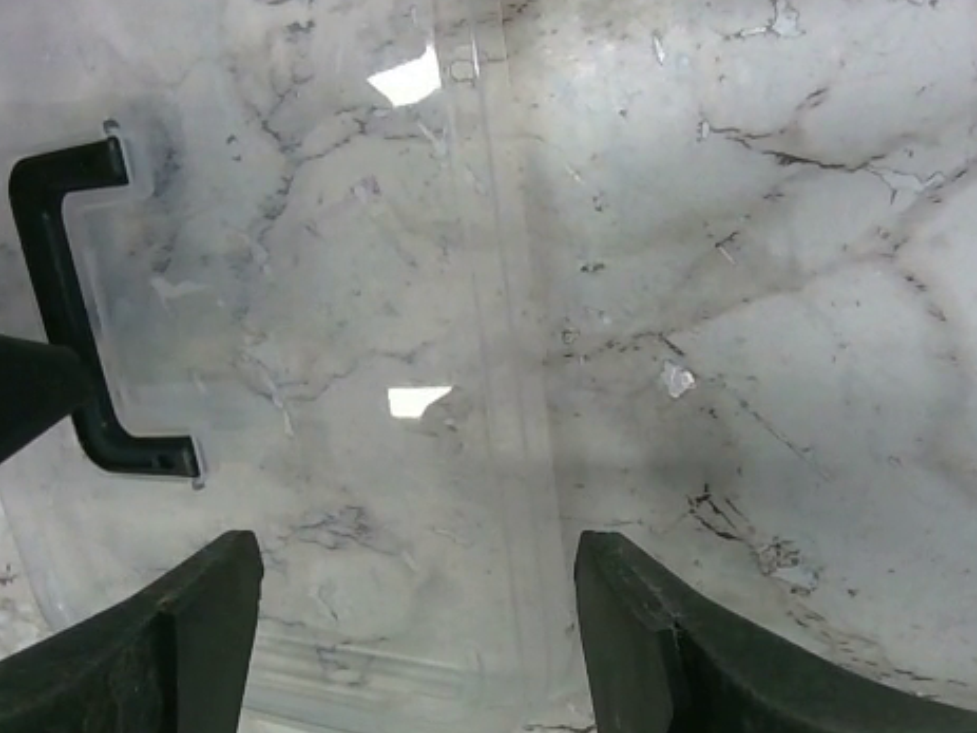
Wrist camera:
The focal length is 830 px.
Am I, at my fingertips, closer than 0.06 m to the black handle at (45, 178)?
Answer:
no
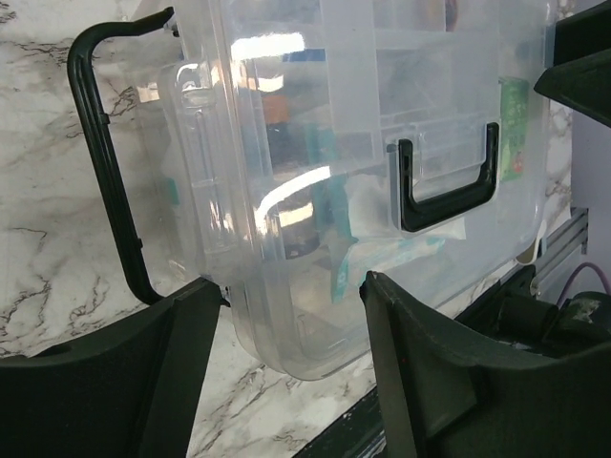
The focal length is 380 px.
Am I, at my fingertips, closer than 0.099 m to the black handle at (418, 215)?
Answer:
yes
